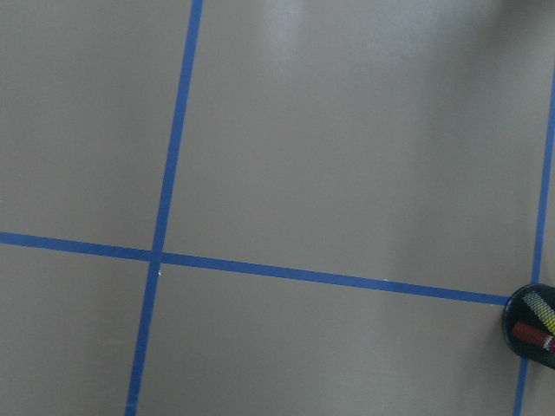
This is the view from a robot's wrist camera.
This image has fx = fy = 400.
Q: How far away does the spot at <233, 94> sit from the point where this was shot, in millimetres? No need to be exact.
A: 387 millimeters
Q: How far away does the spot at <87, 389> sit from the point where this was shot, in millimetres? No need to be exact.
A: 364 millimeters
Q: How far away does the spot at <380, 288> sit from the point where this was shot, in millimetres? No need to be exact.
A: 409 millimeters
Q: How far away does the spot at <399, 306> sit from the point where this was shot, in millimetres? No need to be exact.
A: 413 millimeters
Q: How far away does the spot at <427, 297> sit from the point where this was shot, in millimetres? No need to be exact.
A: 419 millimeters
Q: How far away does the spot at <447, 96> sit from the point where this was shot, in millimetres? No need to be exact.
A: 423 millimeters
